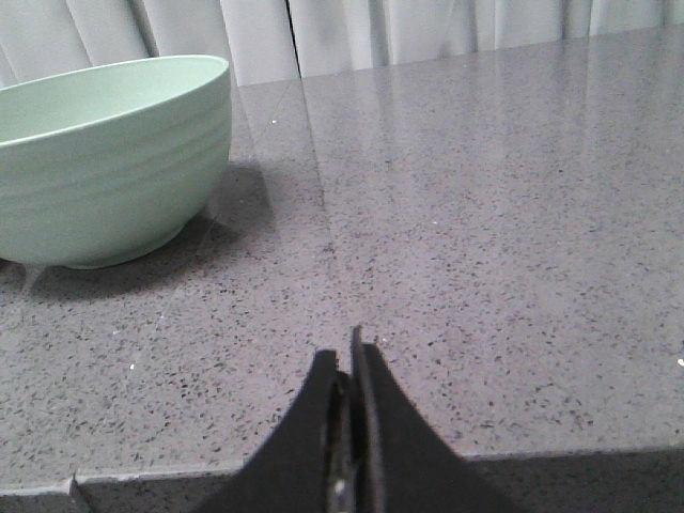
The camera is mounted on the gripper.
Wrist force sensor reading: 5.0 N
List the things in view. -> A pale green bowl, a speckled grey countertop, a white panelled surface behind it and the dark gripper tip are in view.
Please give distance of the green bowl @ column 106, row 160 from the spot at pixel column 581, row 372. Answer in cm. Return JSON. -> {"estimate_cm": 22.9}
Camera distance of the spot at pixel column 581, row 372, in cm? Return JSON. -> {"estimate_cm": 20.1}
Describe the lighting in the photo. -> soft and fairly even
Find the depth of the spot at pixel column 377, row 292. Answer in cm. Return JSON. -> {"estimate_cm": 26.5}
Depth order question: does the spot at pixel column 146, row 275 come after the spot at pixel column 99, row 332 going away from the camera? Return JSON. -> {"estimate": true}
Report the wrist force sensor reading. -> The wrist force sensor reads 5.0 N.
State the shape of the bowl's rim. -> round and curved
